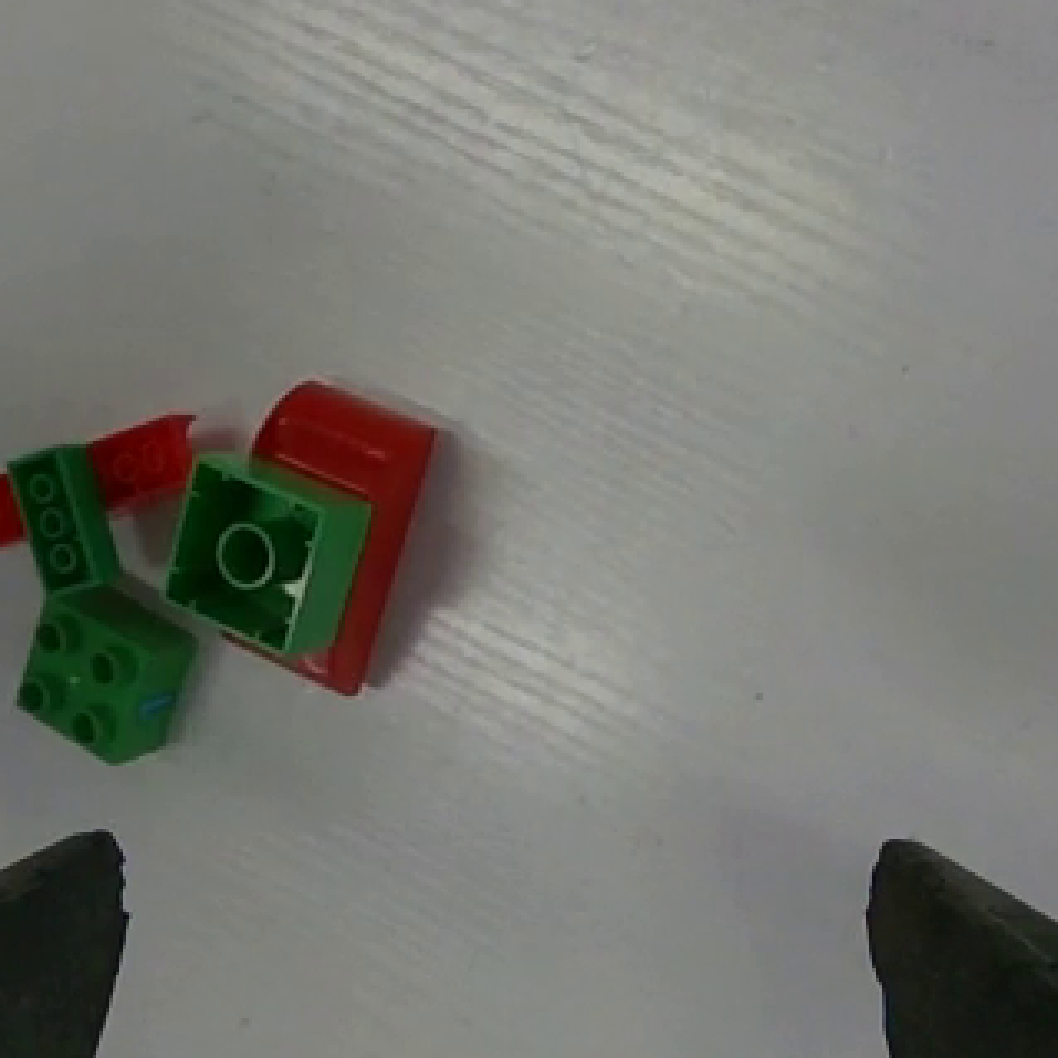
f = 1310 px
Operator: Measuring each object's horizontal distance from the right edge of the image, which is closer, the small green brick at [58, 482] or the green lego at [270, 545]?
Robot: the green lego
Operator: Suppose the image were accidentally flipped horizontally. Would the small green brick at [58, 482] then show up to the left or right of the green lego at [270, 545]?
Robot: right
